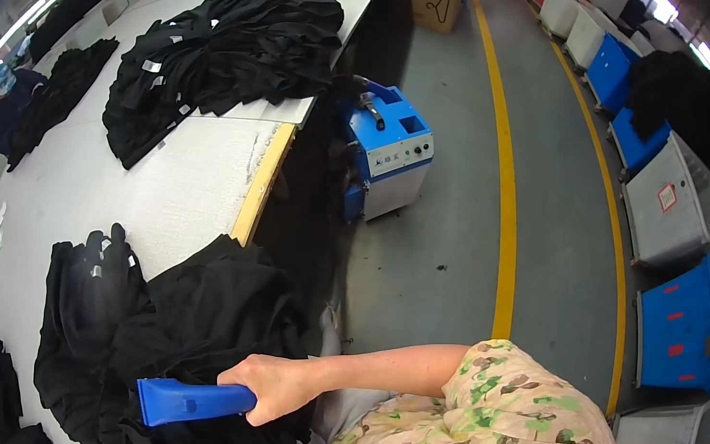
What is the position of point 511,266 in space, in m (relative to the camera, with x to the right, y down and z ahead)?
(0.836, 0.213, 1.396)

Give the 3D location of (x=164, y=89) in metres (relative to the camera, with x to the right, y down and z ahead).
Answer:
(-0.503, -0.376, 0.611)

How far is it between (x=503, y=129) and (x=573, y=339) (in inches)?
56.49

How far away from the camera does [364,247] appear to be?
1395mm

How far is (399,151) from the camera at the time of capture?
3.291ft

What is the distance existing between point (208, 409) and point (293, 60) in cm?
71.9

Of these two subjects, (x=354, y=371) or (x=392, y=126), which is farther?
(x=392, y=126)

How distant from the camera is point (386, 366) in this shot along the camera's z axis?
31.1 centimetres

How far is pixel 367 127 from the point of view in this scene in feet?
3.295

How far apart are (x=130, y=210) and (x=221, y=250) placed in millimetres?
352

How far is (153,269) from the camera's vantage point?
520 mm

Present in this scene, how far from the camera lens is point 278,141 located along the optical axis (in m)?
0.637

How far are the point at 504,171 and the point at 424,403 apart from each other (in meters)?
1.593

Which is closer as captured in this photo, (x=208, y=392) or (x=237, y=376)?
(x=208, y=392)

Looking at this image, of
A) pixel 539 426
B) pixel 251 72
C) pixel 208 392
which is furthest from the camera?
pixel 251 72

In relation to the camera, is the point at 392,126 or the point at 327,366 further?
the point at 392,126

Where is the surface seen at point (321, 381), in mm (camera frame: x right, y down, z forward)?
(-36, 169, 279)

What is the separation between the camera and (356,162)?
110.0 cm

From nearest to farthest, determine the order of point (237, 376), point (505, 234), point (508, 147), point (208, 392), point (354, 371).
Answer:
point (208, 392), point (237, 376), point (354, 371), point (505, 234), point (508, 147)

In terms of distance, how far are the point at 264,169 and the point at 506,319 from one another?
4.193 feet

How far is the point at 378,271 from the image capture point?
4.392ft

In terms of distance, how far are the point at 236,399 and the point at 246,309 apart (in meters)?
0.162

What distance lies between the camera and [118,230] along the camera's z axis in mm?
513
